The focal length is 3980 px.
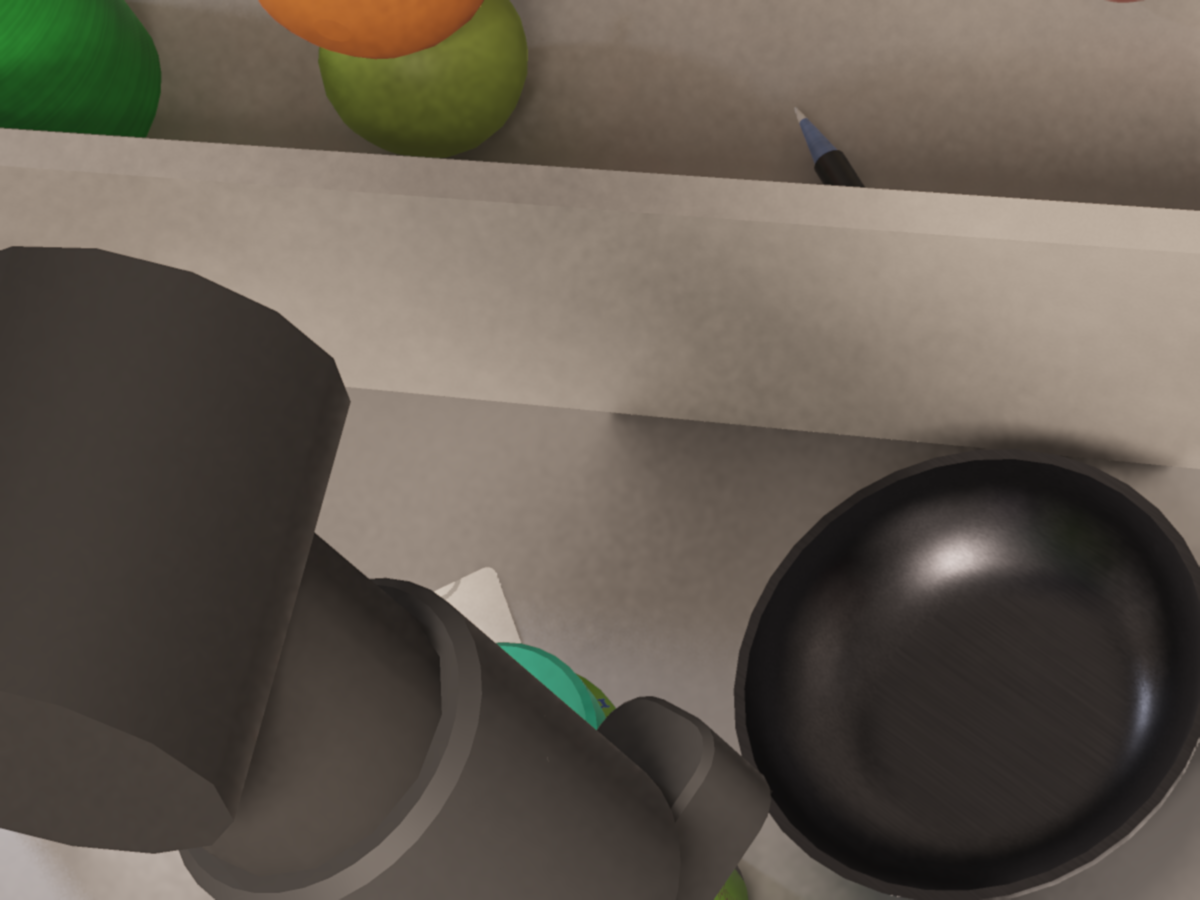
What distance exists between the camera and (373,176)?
3.523ft

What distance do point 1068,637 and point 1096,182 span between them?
0.473 feet

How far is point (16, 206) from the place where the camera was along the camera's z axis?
1.14 meters

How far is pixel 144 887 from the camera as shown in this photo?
113.5 cm

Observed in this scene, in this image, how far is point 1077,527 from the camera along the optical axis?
1071 millimetres

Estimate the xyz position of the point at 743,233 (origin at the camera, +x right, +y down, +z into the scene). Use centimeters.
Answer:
(3.7, -5.6, 103.4)

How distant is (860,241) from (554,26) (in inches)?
9.35

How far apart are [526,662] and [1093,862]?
0.510 feet

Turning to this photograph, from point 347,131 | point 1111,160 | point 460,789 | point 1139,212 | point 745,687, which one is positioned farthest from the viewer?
point 347,131

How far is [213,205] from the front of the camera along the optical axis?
1.10 m

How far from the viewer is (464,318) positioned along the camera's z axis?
3.700 ft

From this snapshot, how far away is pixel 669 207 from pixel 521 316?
9.3 cm

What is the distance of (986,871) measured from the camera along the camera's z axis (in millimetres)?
1038

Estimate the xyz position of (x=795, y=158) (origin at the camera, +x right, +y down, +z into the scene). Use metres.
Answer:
(0.058, -0.086, 1.176)

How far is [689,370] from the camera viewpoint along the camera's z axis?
3.668 feet

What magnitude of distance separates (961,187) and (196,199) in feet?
0.73

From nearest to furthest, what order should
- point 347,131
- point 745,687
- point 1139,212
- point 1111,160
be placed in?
point 1139,212 < point 745,687 < point 1111,160 < point 347,131

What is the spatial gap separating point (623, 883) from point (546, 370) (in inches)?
15.81

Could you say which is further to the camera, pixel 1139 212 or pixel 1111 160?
pixel 1111 160

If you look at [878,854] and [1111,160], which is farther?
[1111,160]

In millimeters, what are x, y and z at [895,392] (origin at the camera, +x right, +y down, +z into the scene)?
(81, -16, 1095)

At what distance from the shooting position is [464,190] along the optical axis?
1061mm
